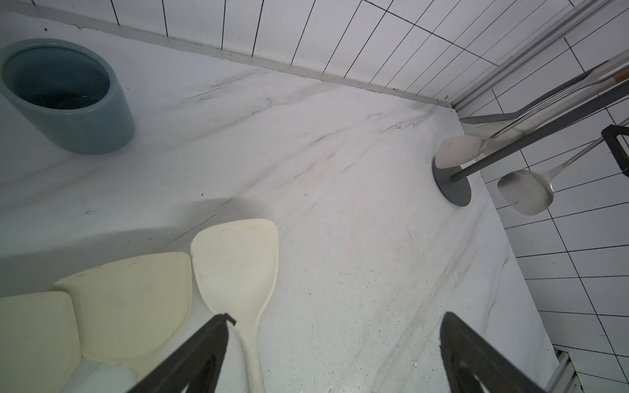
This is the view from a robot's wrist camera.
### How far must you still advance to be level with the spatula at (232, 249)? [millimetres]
Still 134 millimetres.

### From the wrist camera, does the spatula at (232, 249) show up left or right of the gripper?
I'm going with left.

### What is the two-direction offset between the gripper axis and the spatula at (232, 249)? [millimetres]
The gripper should go 104 millimetres to the left and 72 millimetres down.

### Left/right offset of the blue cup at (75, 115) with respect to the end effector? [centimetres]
It's 21.3 centimetres to the left.

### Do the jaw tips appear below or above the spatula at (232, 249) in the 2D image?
In the 2D image, the jaw tips are below the spatula at (232, 249).

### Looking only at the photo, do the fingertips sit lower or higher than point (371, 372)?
In the photo, the fingertips appear higher than point (371, 372).

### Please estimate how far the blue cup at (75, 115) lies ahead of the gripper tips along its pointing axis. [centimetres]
Estimated 13.5 centimetres.

